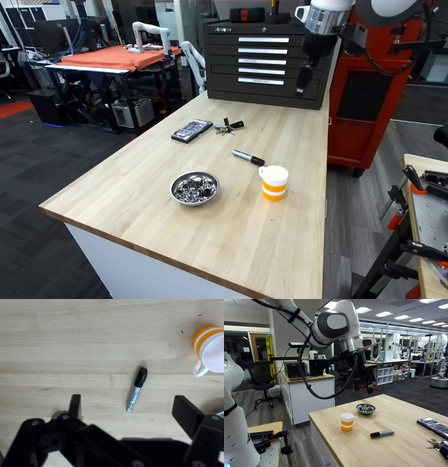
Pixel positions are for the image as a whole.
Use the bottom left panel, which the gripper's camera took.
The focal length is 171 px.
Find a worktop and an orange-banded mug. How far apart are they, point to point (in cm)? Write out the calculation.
Worktop: pixel (38, 357), depth: about 48.1 cm
Orange-banded mug: pixel (216, 351), depth: about 31.8 cm
Offset across the image: about 38.4 cm
Depth offset = 48.1 - 31.8 = 16.3 cm
Total distance = sqrt(offset across the image^2 + depth offset^2) = sqrt(38.4^2 + 16.3^2) = 41.7 cm
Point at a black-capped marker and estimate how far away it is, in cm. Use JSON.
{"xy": [137, 389], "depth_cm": 44.8}
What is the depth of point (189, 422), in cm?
13.3
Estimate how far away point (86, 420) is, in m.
0.565
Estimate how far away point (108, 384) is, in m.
0.479
